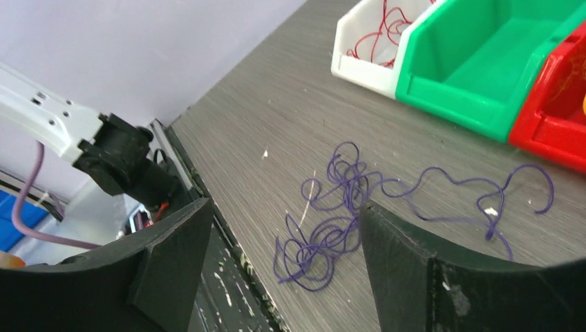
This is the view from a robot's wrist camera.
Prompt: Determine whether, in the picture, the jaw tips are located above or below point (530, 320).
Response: The jaw tips appear above point (530, 320) in the picture.

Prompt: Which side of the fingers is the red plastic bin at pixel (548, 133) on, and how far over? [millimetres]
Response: Looks like 188 millimetres right.

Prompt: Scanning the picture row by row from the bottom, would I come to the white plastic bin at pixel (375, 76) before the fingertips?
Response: No.

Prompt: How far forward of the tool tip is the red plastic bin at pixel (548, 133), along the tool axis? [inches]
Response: Approx. 2.9 inches.

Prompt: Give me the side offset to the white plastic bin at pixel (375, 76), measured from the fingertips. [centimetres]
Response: It's 10.4 centimetres right.

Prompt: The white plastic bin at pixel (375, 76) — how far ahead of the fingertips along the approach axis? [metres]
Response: About 0.224 metres, forward only.

